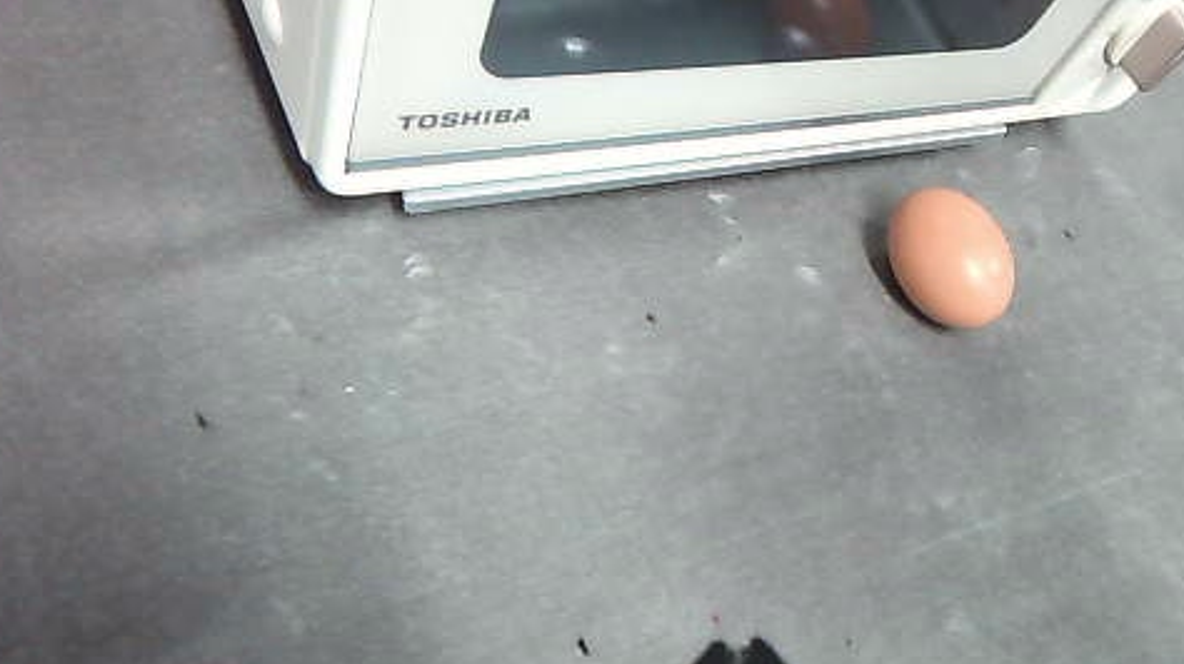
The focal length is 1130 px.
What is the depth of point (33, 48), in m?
0.356
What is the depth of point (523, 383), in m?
0.365
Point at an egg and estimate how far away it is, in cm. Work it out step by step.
Position in the image: (952, 260)
Edges: (950, 190), (950, 325)
Apparent size = 325 - 190 = 135 px
Real size: about 5.4 cm
Depth = focal length * real size / apparent size = 1130 * 5.4 / 135 = 45.2 cm
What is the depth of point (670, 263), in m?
0.414
